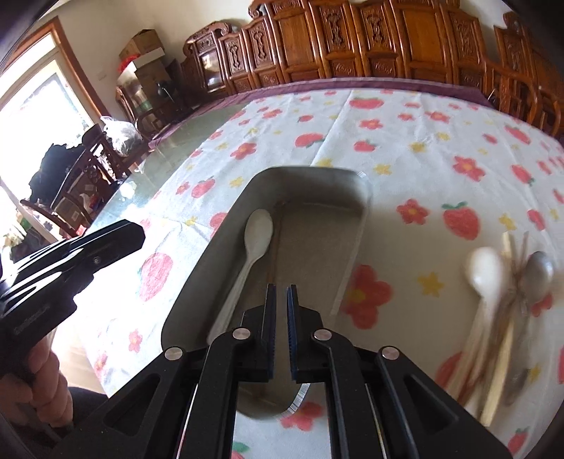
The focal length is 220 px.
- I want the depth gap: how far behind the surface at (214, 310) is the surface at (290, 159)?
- Around 0.127 m.
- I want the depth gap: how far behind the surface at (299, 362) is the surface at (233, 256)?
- Around 0.144 m.
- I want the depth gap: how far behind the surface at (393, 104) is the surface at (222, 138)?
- Around 0.118 m.
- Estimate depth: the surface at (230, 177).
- Around 0.342 m.
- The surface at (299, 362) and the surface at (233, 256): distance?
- Around 0.156 m.
